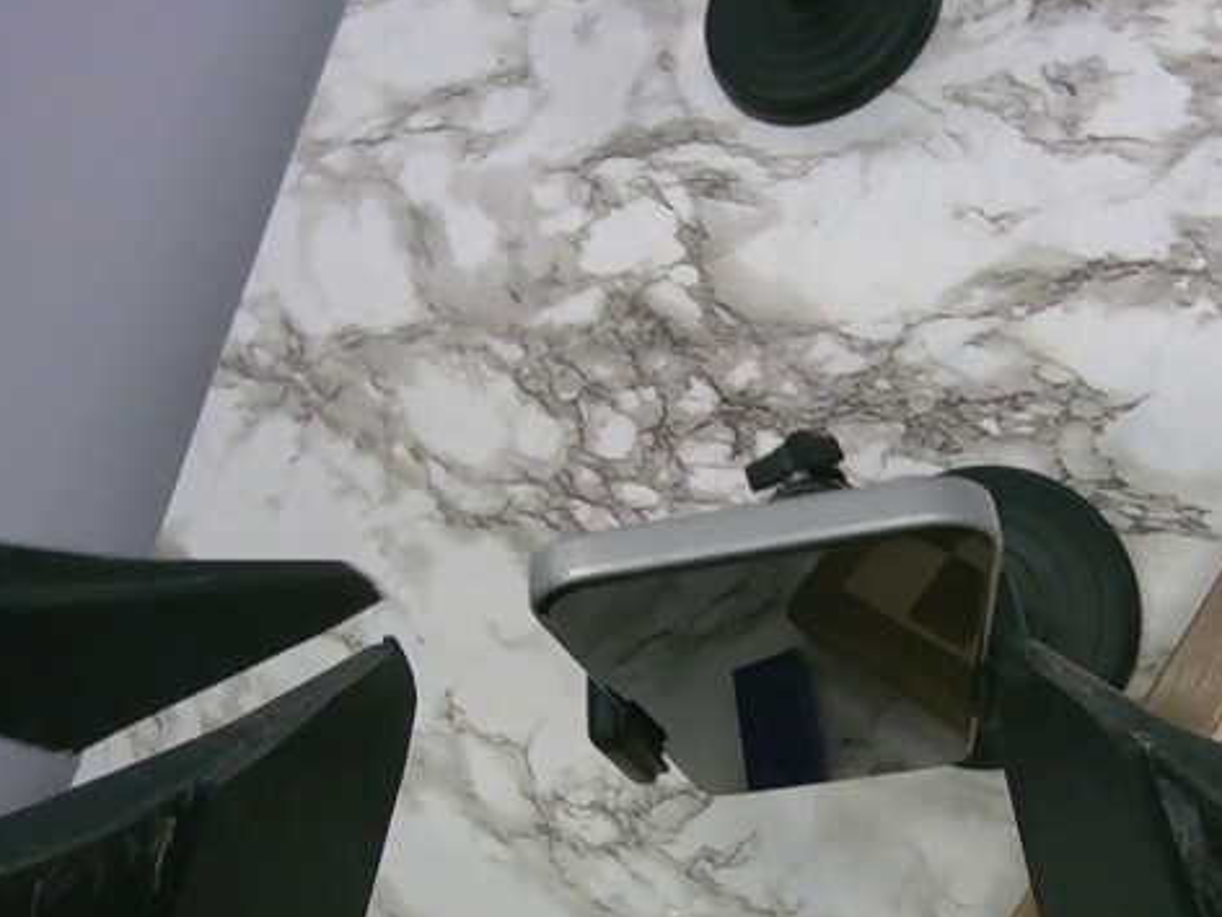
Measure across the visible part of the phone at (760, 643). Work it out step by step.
Actual size ≈ 7.3 cm
Edge pixels: (584, 667), (990, 614)
Size in the image = sqrt((990 - 584)^2 + (667 - 614)^2) = 409 px
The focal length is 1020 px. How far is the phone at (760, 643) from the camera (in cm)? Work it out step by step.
Depth = focal length * actual size / size in the image = 1020 * 7.3 / 409 = 18.2 cm
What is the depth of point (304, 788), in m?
0.116
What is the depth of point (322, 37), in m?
0.657
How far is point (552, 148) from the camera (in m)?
0.522
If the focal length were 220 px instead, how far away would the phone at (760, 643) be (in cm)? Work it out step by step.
Depth = focal length * actual size / size in the image = 220 * 7.3 / 409 = 3.9 cm
